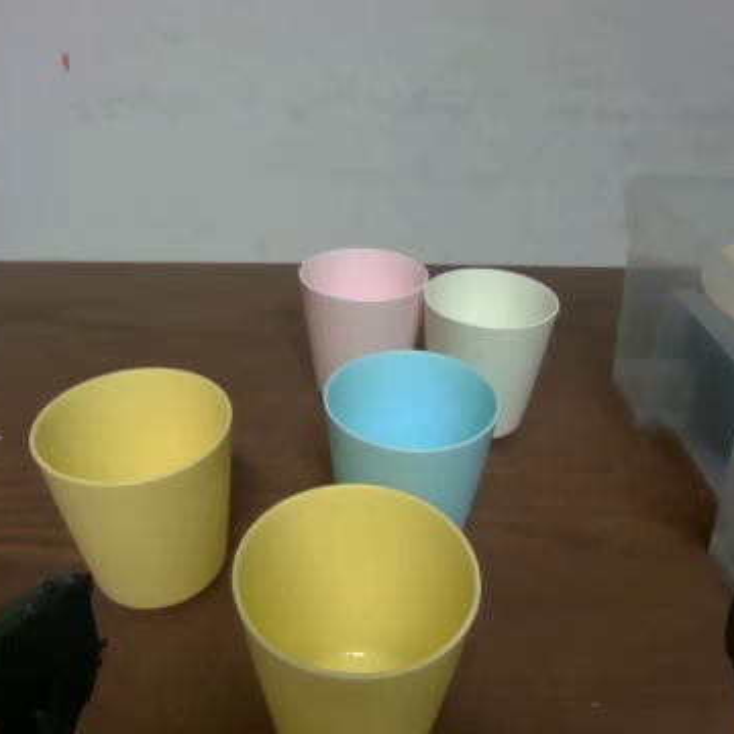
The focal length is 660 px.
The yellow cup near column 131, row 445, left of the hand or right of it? Left, as far as I can tell.
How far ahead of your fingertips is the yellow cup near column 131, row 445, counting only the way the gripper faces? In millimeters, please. Around 178 mm to go.
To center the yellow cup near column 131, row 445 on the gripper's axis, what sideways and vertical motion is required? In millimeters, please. Move the gripper 120 mm left and 88 mm down.
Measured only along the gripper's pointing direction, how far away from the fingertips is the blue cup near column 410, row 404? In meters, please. Around 0.21 m forward.
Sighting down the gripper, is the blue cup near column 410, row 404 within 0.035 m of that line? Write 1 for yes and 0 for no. 0
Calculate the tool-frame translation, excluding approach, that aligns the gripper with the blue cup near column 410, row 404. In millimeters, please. The in-plane displacement from the gripper axis to the blue cup near column 410, row 404 amounts to 5 mm right and 85 mm down.
